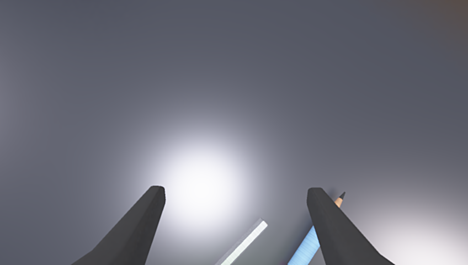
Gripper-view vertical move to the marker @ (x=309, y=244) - Down.
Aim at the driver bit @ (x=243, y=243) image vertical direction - Down.
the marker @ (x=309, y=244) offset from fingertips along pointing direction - 6.8 centimetres.
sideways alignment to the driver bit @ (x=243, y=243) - Right by 0.6 centimetres.
